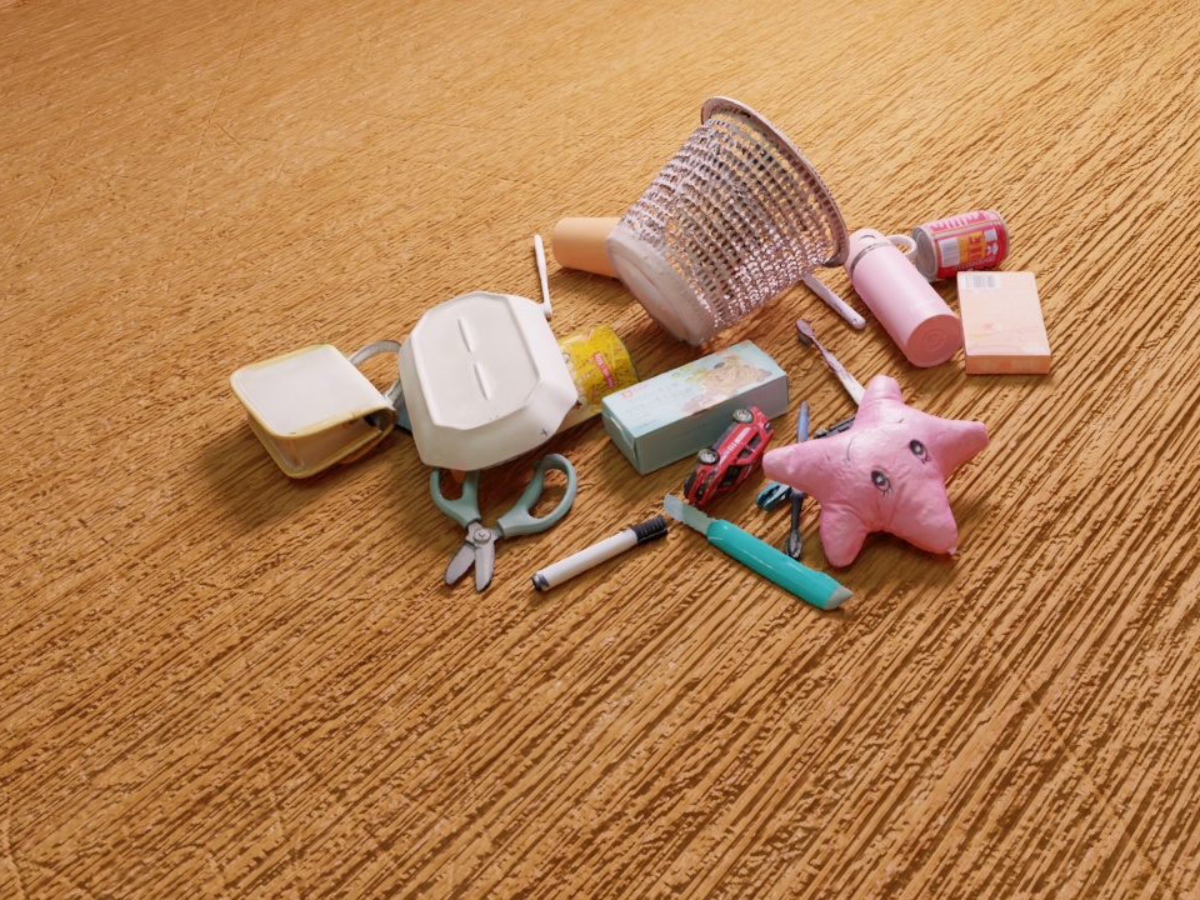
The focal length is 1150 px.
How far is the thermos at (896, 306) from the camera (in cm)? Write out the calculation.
Opposite edges: (863, 228), (942, 363)
Physical size across the line of sight ≈ 16.9 cm
Apparent size = sqrt((942 - 863)^2 + (363 - 228)^2) = 156 px
Depth = focal length * physical size / apparent size = 1150 * 16.9 / 156 = 124.6 cm
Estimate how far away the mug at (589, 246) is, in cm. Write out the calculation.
Opposite edges: (555, 225), (618, 225)
Physical size across the line of sight ≈ 7.4 cm
Apparent size = 618 - 555 = 63 px
Depth = focal length * physical size / apparent size = 1150 * 7.4 / 63 = 135.1 cm
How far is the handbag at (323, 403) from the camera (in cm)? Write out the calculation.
Opposite edges: (255, 436), (367, 377)
Physical size across the line of sight ≈ 13.0 cm
Apparent size = sqrt((367 - 255)^2 + (436 - 377)^2) = 127 px
Depth = focal length * physical size / apparent size = 1150 * 13.0 / 127 = 117.7 cm
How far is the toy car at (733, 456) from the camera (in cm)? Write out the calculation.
Opposite edges: (766, 416), (688, 502)
Physical size across the line of sight ≈ 10.8 cm
Apparent size = sqrt((766 - 688)^2 + (502 - 416)^2) = 116 px
Depth = focal length * physical size / apparent size = 1150 * 10.8 / 116 = 107.1 cm
